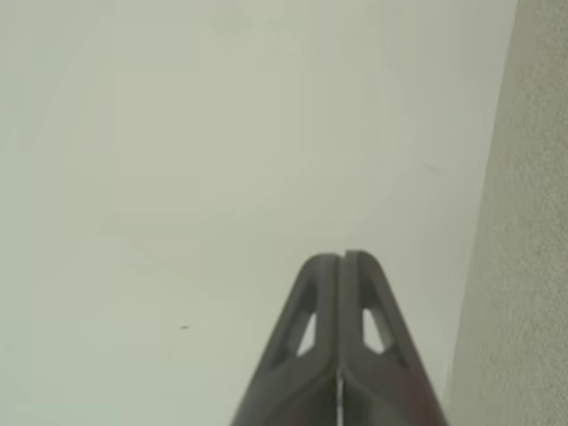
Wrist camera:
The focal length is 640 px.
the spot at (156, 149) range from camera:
59.1 cm
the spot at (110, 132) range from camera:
58.7 cm
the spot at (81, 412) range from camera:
71.6 cm
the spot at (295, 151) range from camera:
58.4 cm
